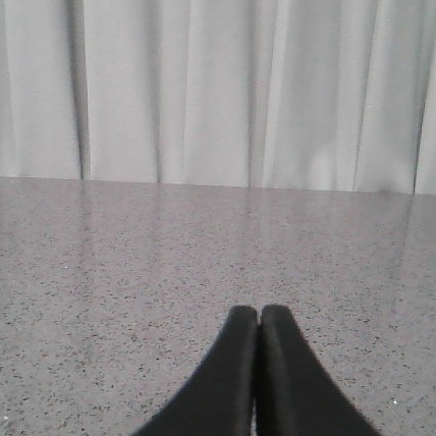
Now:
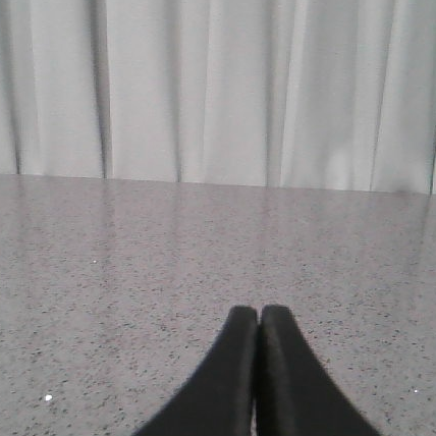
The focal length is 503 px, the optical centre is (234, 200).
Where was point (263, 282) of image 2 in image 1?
[240, 288]
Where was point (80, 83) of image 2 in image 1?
[55, 81]
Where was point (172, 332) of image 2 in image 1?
[143, 343]
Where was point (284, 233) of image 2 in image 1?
[265, 236]
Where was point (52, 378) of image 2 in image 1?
[12, 396]
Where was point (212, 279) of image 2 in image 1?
[188, 285]
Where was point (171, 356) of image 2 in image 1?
[141, 369]
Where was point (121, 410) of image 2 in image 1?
[84, 430]
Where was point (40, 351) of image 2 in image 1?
[1, 366]
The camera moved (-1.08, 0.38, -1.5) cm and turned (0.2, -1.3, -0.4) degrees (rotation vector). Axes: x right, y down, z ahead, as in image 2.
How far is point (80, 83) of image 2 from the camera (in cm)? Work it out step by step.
In image 1: (55, 81)
Lens distortion: small
With the camera's turn undone = (55, 81) rotated by (-0.2, 1.3, 0.4) degrees = (69, 83)
Disparity in x = 69 - 80 = -11 px
Pixels from centre = 69 - 234 = -165 px
Depth = (focal length * move right - pixels from centre * move ahead) / disparity = (503 * (-1.08) - (-165) * (-1.5)) / (-11) = (-543.24 - 247.5) / (-11) = -790.74 / (-11) = 71.9 cm
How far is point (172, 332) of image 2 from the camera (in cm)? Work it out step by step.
In image 1: (143, 343)
Lens distortion: small
With the camera's turn undone = (143, 343) rotated by (-0.2, 1.3, 0.4) degrees = (154, 344)
Disparity in x = 154 - 172 = -18 px
Pixels from centre = 154 - 234 = -80 px
Depth = (focal length * move right - pixels from centre * move ahead) / disparity = (503 * (-1.08) - (-80) * (-1.5)) / (-18) = (-543.24 - 120) / (-18) = -663.24 / (-18) = 36.8 cm
